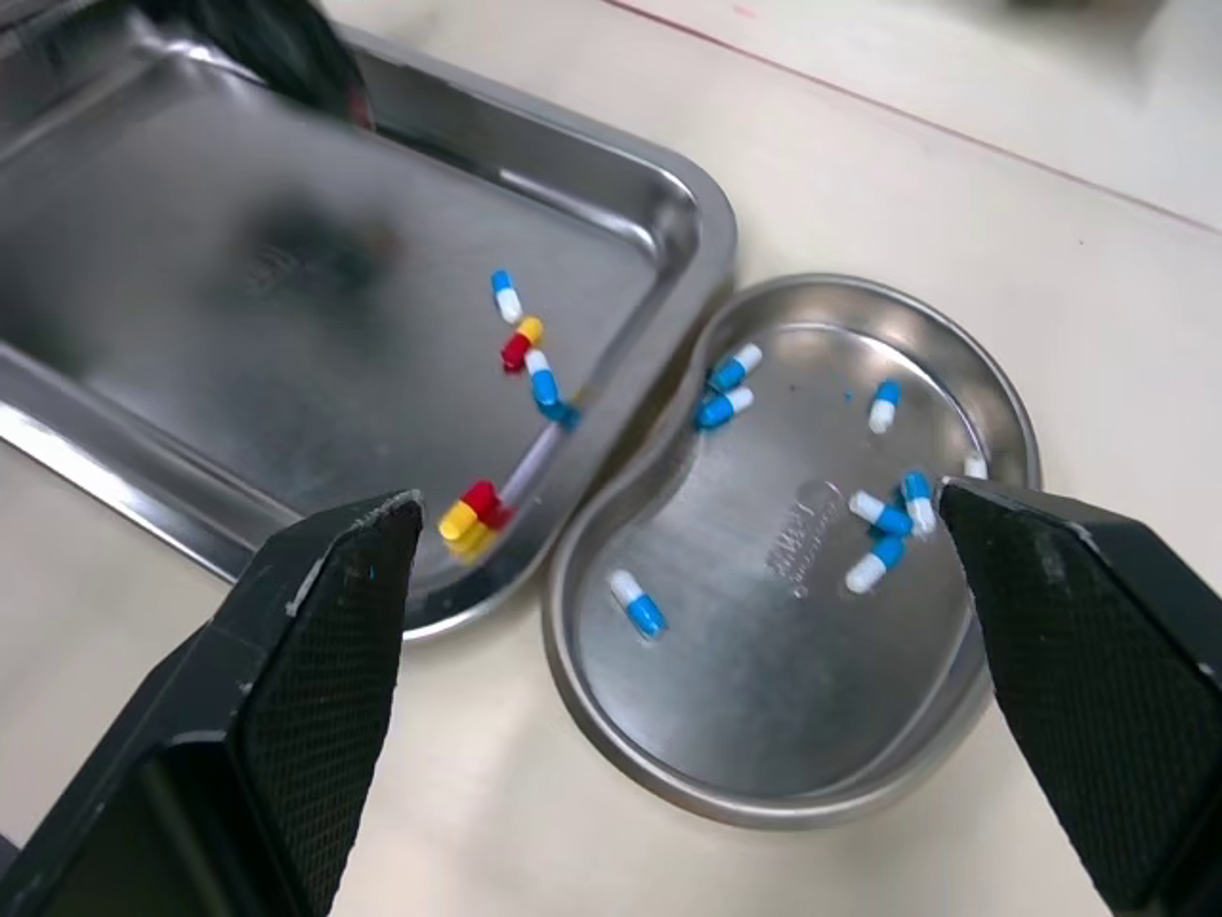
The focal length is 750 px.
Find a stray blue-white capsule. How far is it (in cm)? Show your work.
Location: (867, 507)
Endpoints: (850, 500), (911, 531)
Apparent size = √((911 - 850)² + (531 - 500)²) = 68 px
Physical size ≈ 2.0 cm
Distance = focal length × physical size / apparent size = 750 × 2.0 / 68 = 22.1 cm
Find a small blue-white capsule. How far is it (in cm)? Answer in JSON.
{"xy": [718, 409], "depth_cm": 23.8}
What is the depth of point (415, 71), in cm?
30.1
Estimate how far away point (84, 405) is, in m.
0.236
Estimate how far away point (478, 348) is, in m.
0.260
